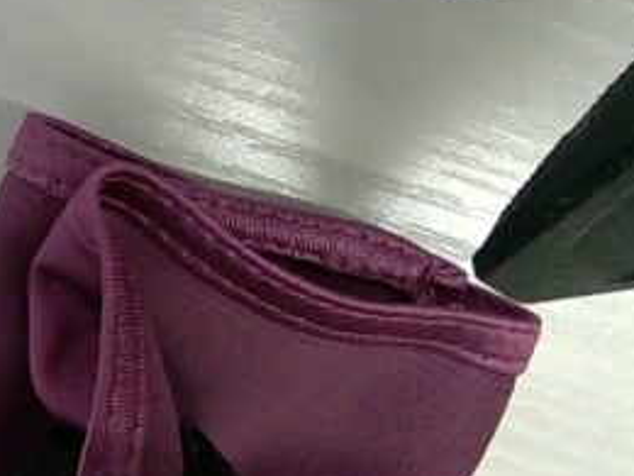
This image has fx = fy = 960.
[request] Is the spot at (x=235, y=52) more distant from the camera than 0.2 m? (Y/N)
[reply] N.
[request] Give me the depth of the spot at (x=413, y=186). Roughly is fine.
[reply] 0.15 m.
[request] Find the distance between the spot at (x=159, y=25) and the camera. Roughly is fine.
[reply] 0.14 m.
